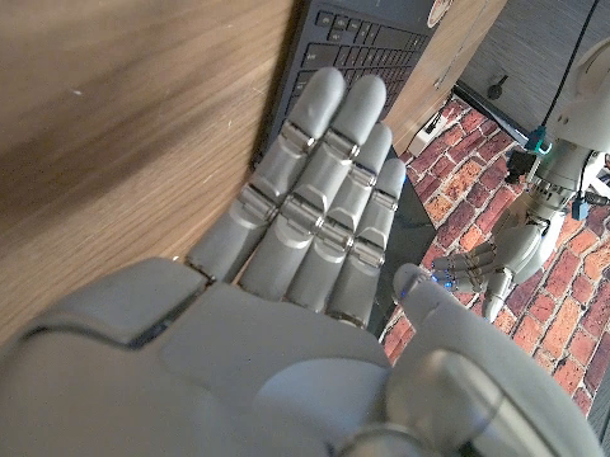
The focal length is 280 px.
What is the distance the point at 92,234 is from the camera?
0.178 m

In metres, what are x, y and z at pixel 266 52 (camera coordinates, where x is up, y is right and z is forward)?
(0.108, -0.025, 0.193)

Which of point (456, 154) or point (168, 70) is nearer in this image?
point (168, 70)

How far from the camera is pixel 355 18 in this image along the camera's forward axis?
226mm

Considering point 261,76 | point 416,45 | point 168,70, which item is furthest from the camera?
point 416,45

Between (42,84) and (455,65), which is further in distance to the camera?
(455,65)

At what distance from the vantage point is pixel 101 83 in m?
0.130

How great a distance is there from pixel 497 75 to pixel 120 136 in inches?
89.46

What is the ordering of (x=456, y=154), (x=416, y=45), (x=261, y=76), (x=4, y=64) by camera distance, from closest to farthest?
(x=4, y=64) → (x=261, y=76) → (x=416, y=45) → (x=456, y=154)

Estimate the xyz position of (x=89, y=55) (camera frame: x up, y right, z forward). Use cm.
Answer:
(6.4, -8.6, 12.0)

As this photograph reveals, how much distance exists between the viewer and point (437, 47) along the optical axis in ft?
1.611

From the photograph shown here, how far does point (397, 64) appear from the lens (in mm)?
346

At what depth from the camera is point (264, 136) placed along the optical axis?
248mm

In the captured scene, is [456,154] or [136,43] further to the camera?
[456,154]

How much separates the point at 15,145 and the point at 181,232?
13.5cm

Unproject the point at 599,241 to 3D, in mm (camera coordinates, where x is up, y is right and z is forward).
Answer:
(-42, 978, 891)

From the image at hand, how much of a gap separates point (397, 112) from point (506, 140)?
74.4cm

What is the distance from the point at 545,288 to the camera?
831 millimetres

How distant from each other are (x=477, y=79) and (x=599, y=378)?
1778 millimetres

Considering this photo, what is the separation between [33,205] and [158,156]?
0.206ft

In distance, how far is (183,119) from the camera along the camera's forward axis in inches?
6.93

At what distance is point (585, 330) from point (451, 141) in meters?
0.684

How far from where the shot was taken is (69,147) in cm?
13.7
